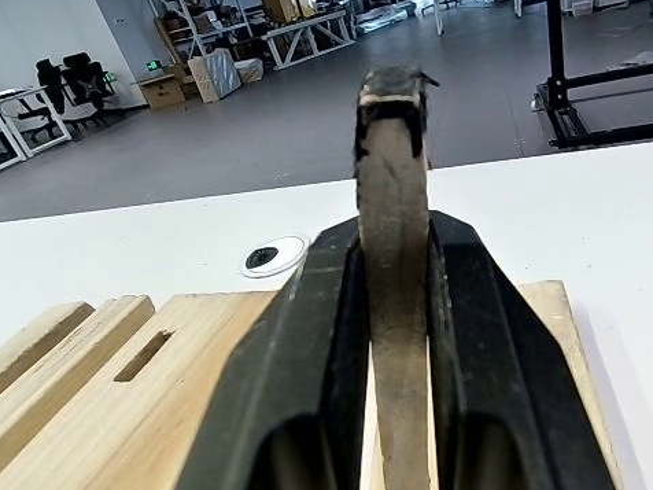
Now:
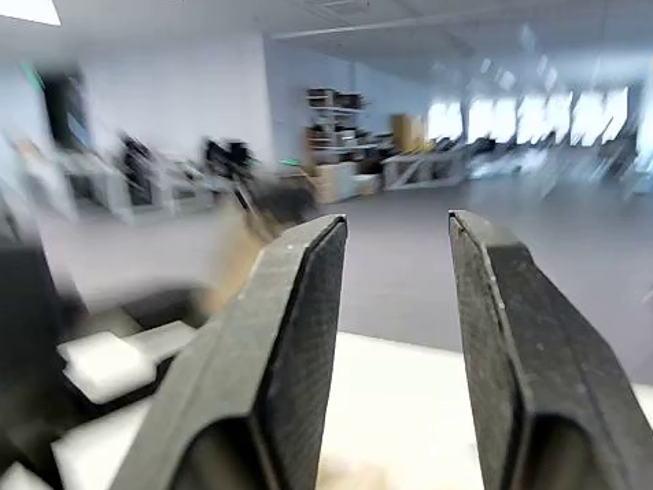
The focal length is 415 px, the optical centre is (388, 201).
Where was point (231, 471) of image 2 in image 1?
on the gripper
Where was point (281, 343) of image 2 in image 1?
on the gripper
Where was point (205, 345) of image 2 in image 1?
on the gripper
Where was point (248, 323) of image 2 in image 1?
on the gripper
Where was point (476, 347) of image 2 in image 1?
on the gripper
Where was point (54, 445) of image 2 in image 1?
out of view
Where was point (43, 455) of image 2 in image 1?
moved
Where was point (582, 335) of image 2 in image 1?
on the gripper
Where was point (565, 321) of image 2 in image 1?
on the gripper
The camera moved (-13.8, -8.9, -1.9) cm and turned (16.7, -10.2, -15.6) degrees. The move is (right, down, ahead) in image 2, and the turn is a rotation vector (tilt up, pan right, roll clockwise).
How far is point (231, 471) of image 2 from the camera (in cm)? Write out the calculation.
Match in image 1: it moves with the camera, so can't triangulate
Estimated depth ≈ 5.3 cm
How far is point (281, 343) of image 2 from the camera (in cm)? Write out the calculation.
Match in image 1: it moves with the camera, so can't triangulate
Estimated depth ≈ 5.8 cm
